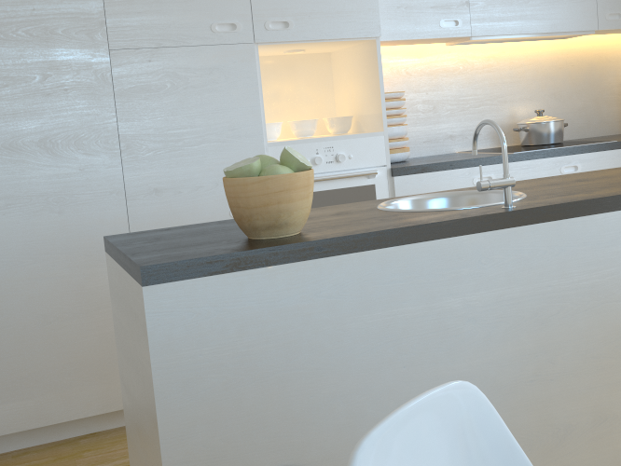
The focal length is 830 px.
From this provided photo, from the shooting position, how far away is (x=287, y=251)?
1.72 metres

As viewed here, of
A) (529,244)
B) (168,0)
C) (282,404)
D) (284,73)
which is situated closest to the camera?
(282,404)

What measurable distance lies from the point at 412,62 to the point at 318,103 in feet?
1.96

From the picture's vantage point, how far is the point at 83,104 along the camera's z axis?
129 inches

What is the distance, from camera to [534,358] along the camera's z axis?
1.96m

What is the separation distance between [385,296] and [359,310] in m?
0.07

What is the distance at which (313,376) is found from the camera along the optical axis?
1.77 meters

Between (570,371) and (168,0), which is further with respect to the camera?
(168,0)

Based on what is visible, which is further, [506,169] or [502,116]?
[502,116]

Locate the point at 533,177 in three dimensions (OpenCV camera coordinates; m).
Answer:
(1.11, -0.28, 4.05)

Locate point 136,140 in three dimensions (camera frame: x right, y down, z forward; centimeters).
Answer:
(-70, -38, 336)

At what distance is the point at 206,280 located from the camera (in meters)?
1.67

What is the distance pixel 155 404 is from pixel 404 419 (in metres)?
0.91

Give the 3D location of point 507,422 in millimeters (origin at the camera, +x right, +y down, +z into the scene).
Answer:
(466, 447, 1953)

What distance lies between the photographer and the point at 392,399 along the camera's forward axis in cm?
184

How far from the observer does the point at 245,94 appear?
350 centimetres

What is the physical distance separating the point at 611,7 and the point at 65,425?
343 cm

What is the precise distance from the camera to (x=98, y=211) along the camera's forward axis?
334 centimetres

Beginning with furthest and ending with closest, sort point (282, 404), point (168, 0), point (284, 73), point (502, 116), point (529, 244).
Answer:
point (502, 116) > point (284, 73) > point (168, 0) > point (529, 244) > point (282, 404)

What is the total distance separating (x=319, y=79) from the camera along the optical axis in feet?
13.8

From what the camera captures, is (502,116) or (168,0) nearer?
(168,0)

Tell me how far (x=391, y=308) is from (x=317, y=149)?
192 cm

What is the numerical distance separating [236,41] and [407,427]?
9.29ft
